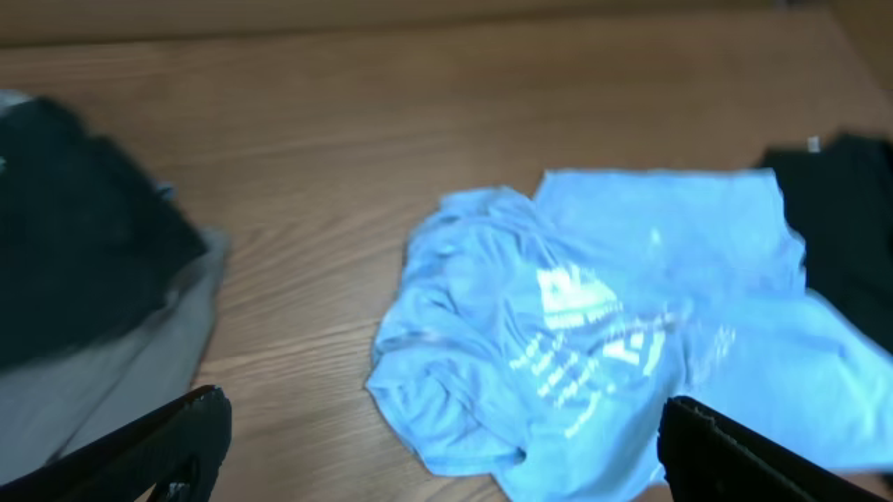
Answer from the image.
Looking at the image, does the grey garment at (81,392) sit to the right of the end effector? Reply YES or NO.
NO
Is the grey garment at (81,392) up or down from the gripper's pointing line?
down
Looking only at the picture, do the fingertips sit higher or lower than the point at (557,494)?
higher
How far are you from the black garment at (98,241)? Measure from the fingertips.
32.2 cm
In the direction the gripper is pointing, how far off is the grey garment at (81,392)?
17.1 cm
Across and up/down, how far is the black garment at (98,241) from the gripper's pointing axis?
left by 23.9 cm / down by 5.7 cm
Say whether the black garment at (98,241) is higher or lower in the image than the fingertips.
higher
